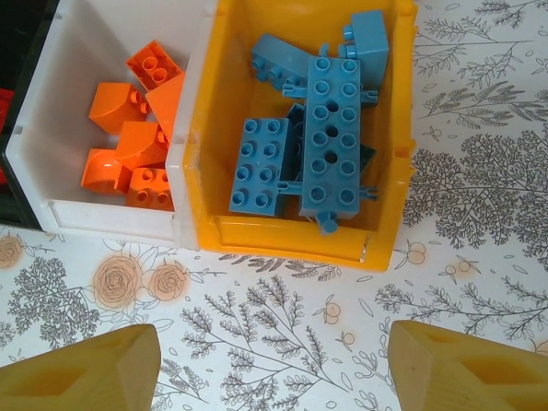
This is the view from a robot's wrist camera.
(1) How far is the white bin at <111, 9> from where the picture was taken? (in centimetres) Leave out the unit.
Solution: 26.7
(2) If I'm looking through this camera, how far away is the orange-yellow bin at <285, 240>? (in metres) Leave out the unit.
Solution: 0.219
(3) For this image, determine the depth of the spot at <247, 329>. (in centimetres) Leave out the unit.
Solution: 24.6
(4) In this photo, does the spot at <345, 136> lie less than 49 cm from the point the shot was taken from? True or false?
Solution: True
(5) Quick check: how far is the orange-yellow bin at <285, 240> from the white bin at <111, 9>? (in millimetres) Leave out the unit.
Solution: 219
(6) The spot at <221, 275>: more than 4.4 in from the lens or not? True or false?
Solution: True
